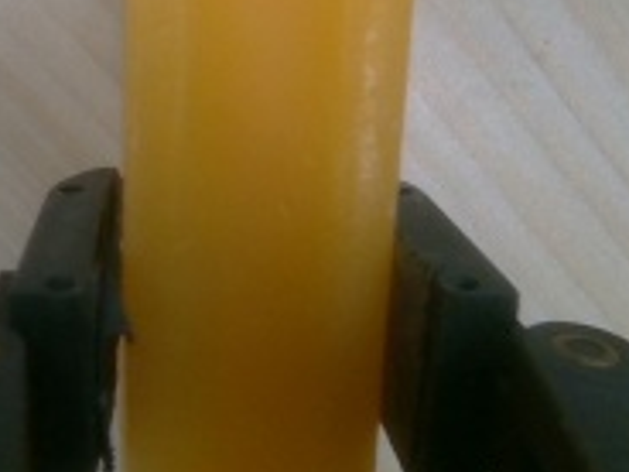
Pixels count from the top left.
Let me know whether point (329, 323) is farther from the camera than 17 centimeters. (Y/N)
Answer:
N
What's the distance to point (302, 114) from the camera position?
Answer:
7.5 centimeters
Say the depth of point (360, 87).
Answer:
7.7 centimeters
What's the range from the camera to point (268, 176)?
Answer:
7.6 centimeters
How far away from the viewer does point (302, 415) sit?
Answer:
8.3 centimeters
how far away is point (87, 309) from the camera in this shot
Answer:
7.1 centimeters
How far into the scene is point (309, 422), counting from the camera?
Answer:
8.3 centimeters
